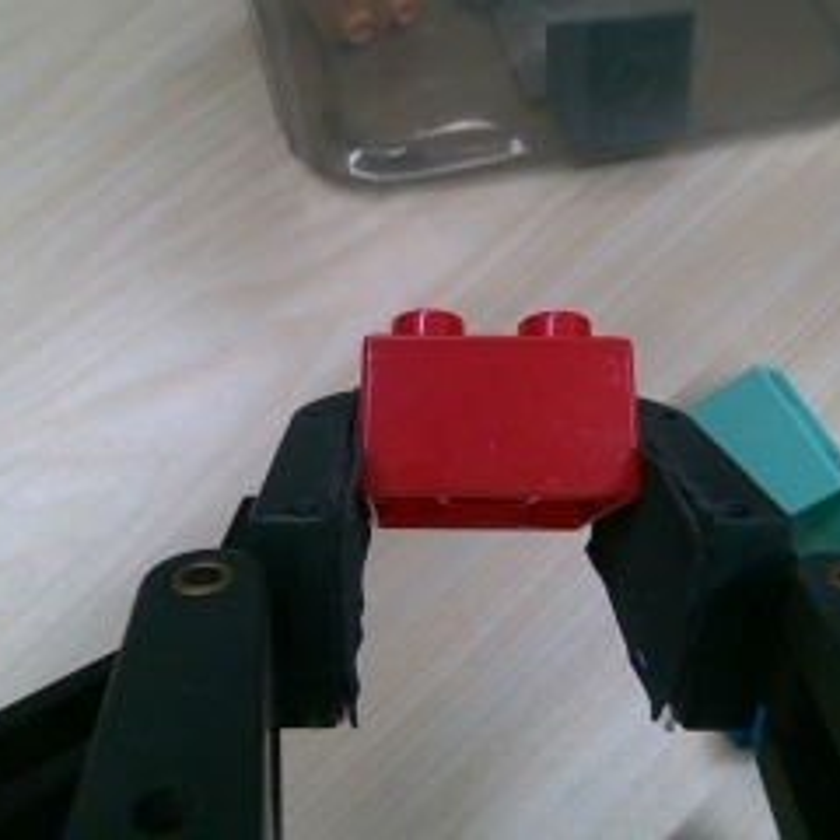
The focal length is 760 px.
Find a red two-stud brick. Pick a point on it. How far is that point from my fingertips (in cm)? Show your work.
Where the fingertips would meet: at (483, 470), depth ≈ 11.4 cm
Red two-stud brick: at (495, 428), depth ≈ 9.1 cm
Forward = object depth - fingertip depth = 9.1 - 11.4 = -2.3 cm
Right of the fingertips ≈ -0.1 cm
Down from the fingertips ≈ -0.6 cm
Distance = √(forward² + right² + down²) = √((-2.3)² + (-0.1)² + (-0.6)²) = 2.4 cm
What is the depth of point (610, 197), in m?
0.221
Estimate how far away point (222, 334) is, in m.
0.199
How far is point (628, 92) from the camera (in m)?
0.194
